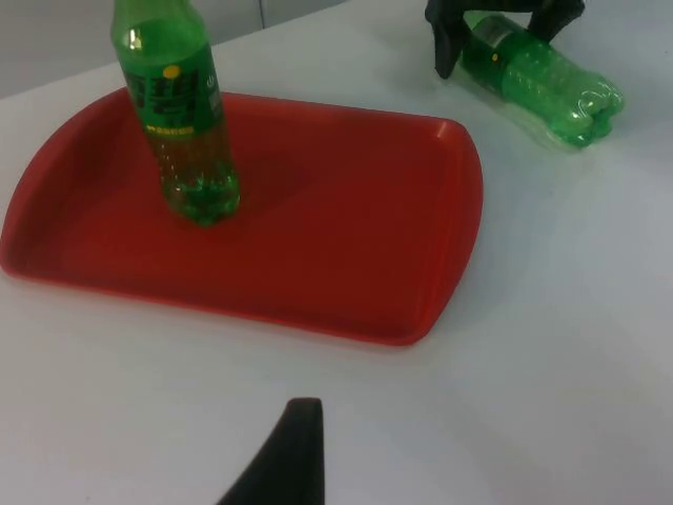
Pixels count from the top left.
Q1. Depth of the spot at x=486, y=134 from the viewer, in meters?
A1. Somewhere near 0.611 m.

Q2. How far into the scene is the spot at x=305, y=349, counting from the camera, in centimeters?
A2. The camera is 46.2 cm from the spot at x=305, y=349.

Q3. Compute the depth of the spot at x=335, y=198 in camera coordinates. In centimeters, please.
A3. I'd say 55.9 cm.

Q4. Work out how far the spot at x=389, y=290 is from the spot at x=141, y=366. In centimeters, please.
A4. Just about 18.8 cm.

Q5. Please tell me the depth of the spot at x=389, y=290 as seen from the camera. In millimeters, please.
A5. It's about 491 mm away.

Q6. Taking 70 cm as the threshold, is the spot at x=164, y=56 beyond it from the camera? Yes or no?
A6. No.

